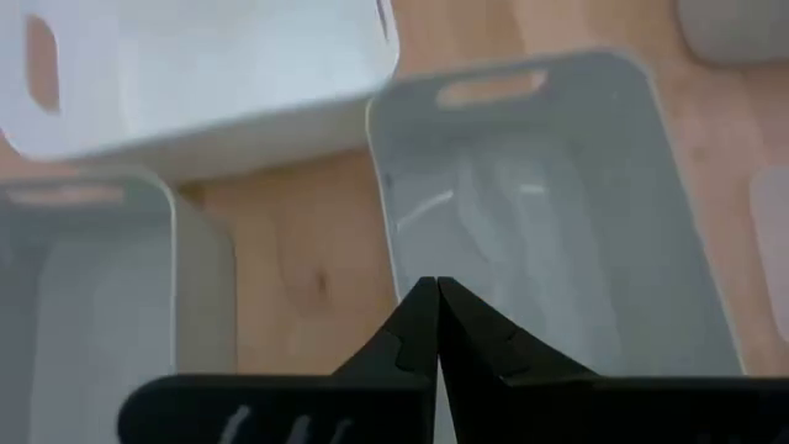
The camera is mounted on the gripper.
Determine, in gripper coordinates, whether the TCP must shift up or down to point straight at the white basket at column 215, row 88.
Up.
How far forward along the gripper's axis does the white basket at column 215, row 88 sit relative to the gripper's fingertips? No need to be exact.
Roughly 19 centimeters.
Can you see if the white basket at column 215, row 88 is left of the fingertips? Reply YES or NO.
YES.
